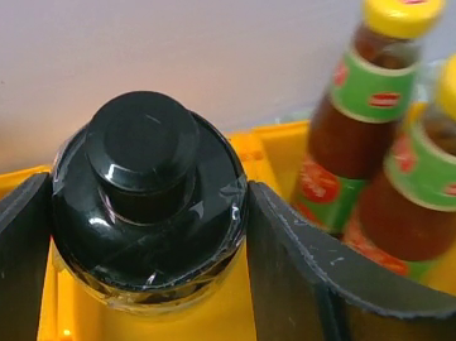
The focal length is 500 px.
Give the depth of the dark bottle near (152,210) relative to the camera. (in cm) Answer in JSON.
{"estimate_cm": 11.3}
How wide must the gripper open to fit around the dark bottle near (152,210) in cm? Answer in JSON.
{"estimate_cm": 5.4}
